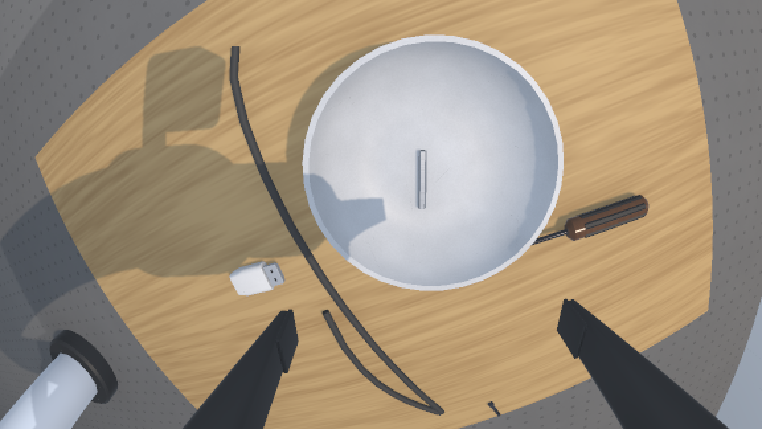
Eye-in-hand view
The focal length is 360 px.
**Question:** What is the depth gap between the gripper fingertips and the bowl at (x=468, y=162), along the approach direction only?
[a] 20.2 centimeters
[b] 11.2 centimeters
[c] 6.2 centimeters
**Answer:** [b]

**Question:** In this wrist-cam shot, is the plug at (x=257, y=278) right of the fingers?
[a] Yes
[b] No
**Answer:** [b]

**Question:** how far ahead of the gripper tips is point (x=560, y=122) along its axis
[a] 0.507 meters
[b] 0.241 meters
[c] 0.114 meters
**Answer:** [c]

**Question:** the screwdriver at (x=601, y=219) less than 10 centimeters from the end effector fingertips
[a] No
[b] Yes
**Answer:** [a]

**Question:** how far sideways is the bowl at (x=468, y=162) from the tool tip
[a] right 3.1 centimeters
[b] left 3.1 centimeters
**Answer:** [a]

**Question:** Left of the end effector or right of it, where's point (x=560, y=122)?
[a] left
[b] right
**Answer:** [b]

